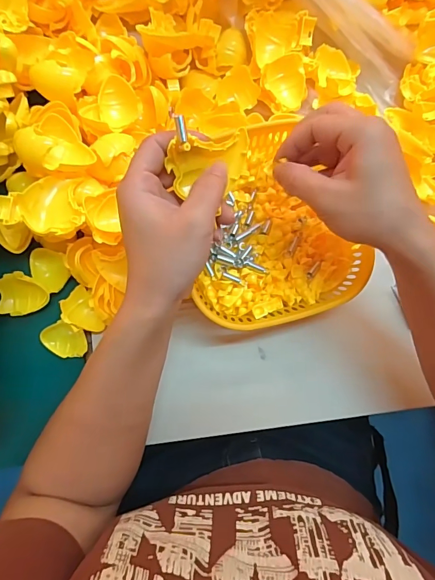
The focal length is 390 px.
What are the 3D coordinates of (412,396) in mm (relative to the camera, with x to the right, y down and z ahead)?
(202, 111, 401)

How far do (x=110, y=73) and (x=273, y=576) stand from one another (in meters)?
0.418

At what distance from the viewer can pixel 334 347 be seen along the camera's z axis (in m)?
0.400

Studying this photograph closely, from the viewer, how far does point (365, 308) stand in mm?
395

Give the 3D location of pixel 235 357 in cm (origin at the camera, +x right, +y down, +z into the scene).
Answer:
(1.9, 6.8, 39.1)

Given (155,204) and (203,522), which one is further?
(203,522)

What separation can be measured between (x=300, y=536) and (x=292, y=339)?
0.175 m

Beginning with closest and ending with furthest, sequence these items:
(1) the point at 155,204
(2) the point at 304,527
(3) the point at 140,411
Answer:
(1) the point at 155,204 < (2) the point at 304,527 < (3) the point at 140,411

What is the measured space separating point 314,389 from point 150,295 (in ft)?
0.752

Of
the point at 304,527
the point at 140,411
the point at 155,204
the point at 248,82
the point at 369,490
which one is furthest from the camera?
the point at 369,490

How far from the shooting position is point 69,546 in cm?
26.3

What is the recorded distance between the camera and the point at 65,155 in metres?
0.338

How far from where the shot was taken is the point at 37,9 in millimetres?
352

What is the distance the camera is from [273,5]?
15.05 inches

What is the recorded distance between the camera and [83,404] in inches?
11.77

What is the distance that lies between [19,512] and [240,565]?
0.546 feet

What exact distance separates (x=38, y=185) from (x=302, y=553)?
34.0 centimetres

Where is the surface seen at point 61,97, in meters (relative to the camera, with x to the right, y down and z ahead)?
(-0.138, -0.170, 0.341)

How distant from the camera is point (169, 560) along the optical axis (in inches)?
9.69

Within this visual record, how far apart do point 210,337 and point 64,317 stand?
13.9 centimetres

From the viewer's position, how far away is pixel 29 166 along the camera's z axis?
329mm

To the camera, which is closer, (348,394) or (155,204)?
(155,204)

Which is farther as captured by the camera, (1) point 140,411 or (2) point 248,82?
(2) point 248,82
